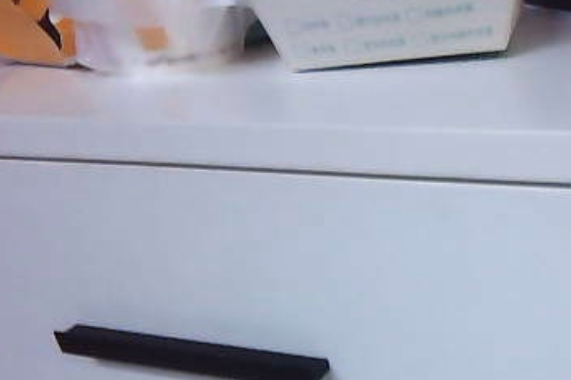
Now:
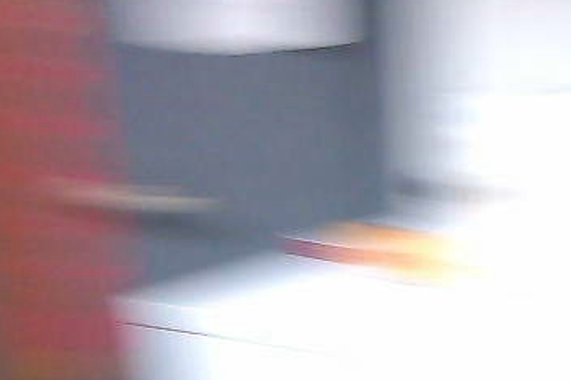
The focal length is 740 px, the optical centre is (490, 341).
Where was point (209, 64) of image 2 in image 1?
out of view
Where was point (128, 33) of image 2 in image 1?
out of view
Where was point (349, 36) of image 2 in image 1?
out of view
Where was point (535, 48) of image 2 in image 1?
out of view
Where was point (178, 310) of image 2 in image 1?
out of view
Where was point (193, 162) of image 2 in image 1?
out of view
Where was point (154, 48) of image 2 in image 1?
out of view
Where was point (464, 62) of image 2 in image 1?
out of view
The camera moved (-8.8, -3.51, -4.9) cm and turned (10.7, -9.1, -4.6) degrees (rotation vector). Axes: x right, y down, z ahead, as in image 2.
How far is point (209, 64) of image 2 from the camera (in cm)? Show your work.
Match in image 1: out of view, so can't triangulate
Estimated depth ≈ 90.6 cm
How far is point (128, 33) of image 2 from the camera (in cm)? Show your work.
Match in image 1: out of view, so can't triangulate
Estimated depth ≈ 84.2 cm
